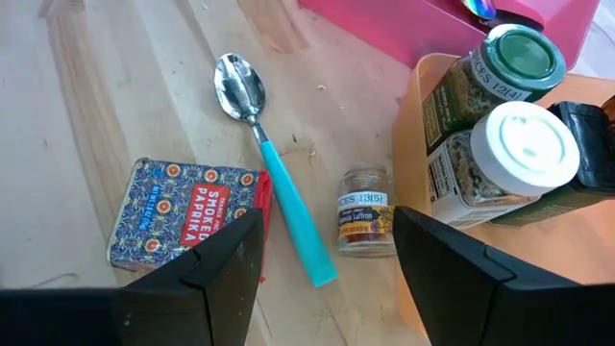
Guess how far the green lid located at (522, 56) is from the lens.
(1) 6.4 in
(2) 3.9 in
1
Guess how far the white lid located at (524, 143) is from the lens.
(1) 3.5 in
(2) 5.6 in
2
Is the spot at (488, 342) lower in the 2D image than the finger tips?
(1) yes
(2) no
1
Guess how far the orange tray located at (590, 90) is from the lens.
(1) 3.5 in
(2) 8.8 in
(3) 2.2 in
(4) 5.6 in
2
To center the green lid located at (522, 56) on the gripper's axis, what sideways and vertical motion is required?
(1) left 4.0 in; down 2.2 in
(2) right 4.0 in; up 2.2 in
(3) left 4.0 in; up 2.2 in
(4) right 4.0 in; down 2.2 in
2
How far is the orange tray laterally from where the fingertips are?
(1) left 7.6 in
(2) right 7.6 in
2
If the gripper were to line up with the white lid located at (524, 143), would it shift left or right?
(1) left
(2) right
2
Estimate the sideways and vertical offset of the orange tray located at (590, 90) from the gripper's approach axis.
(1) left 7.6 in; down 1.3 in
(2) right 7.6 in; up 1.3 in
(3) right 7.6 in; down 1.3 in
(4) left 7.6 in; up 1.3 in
2
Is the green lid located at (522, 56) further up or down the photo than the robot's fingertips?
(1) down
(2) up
2
